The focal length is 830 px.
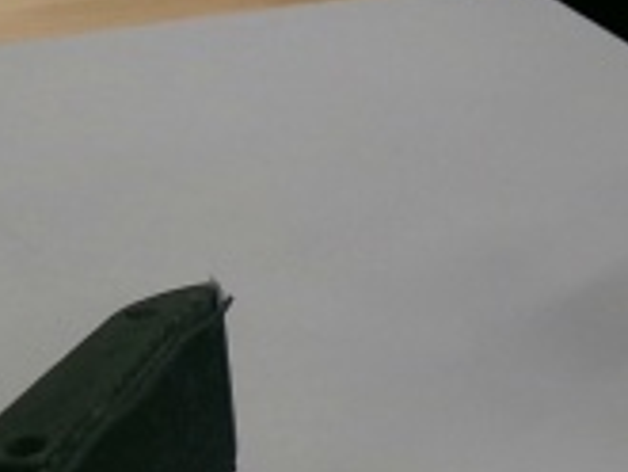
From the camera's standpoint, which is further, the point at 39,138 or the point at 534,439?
the point at 39,138

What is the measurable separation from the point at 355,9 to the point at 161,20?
4.53 inches

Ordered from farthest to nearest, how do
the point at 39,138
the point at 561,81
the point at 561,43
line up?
the point at 561,43 → the point at 561,81 → the point at 39,138

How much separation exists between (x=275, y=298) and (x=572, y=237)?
0.478ft

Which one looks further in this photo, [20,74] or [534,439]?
[20,74]

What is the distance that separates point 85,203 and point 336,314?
106 millimetres

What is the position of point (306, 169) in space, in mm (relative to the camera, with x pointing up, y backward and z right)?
(29, -374, -2)

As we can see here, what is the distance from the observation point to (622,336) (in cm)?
31.6

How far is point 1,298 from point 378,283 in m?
0.129

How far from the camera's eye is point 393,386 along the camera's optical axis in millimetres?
279

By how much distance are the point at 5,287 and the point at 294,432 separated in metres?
0.109

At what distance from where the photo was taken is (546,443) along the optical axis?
0.267m

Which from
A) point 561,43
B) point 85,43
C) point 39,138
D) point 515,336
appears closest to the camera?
point 515,336

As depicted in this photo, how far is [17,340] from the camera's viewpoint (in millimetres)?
274

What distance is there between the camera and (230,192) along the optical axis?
353mm

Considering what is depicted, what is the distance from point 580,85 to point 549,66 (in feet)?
0.085

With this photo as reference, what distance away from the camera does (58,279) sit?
298 millimetres

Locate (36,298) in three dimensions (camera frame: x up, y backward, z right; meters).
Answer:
(-0.021, -0.290, -0.089)

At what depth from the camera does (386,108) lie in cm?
43.0

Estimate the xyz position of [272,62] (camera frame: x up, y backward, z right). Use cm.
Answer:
(9.0, -44.8, -2.0)

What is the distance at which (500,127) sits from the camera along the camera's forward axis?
1.432 feet

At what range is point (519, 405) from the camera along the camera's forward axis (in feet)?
0.914

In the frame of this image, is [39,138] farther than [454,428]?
Yes
